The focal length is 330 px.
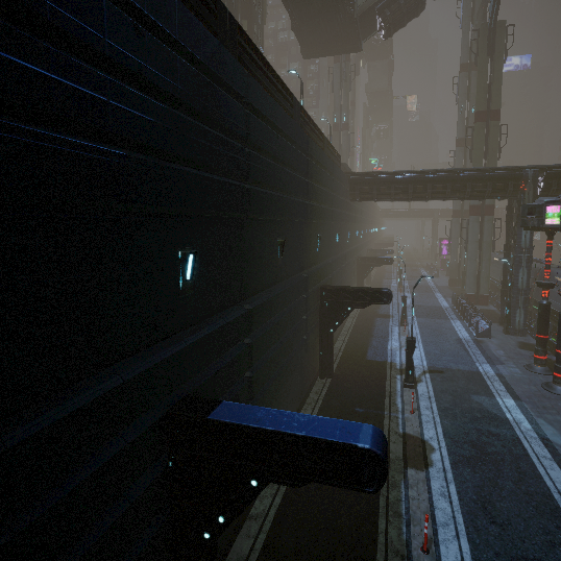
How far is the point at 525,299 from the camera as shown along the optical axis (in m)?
23.3

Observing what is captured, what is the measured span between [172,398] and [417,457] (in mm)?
9651

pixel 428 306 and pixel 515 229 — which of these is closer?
pixel 515 229

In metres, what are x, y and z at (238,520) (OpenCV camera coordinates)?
(-1.12, 6.55, 9.67)

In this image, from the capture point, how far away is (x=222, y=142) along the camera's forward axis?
23.3 feet

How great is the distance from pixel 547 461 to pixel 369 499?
22.0 feet

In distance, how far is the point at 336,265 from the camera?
21.8 m

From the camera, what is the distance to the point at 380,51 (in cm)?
6006

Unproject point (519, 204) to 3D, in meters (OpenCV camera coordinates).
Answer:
(17.03, -5.41, 22.44)

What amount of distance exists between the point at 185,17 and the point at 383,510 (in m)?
12.7

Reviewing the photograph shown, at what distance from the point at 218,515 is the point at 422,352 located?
59.7ft

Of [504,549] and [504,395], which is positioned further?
[504,395]

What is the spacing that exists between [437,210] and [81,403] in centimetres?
8059

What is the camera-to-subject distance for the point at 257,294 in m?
10.4

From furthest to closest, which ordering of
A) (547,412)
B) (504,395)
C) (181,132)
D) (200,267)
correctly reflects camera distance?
(504,395)
(547,412)
(200,267)
(181,132)

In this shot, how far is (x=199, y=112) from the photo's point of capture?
247 inches

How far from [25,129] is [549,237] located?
2194cm

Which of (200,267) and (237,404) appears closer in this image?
(237,404)

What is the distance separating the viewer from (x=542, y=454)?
11.8 metres

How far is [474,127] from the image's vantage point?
30732 mm

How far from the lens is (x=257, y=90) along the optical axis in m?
8.61

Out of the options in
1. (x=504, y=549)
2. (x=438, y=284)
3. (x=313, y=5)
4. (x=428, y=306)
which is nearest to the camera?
(x=504, y=549)

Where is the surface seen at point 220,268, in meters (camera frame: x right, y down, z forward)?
(-1.37, -0.30, 7.81)
